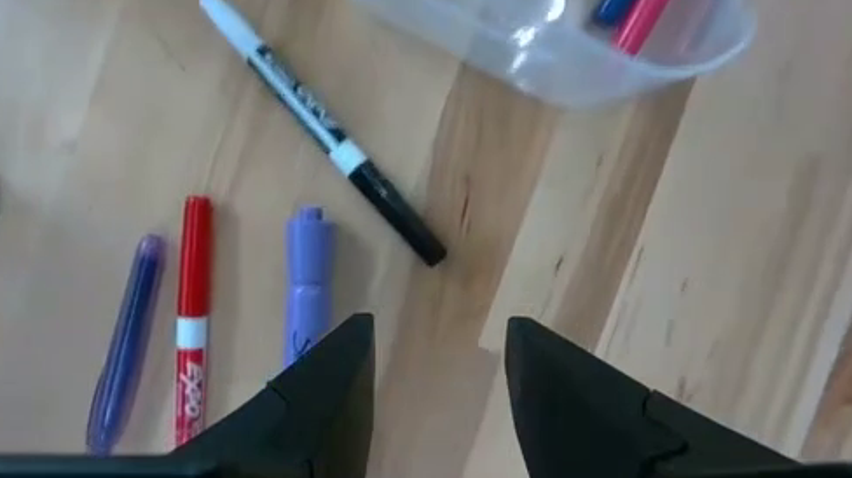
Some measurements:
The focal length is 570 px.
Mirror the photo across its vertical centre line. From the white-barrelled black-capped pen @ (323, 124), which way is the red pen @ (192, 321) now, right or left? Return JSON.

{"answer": "right"}

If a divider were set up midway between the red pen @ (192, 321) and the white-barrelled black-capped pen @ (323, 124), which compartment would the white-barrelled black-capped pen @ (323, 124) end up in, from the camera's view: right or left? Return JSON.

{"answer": "right"}

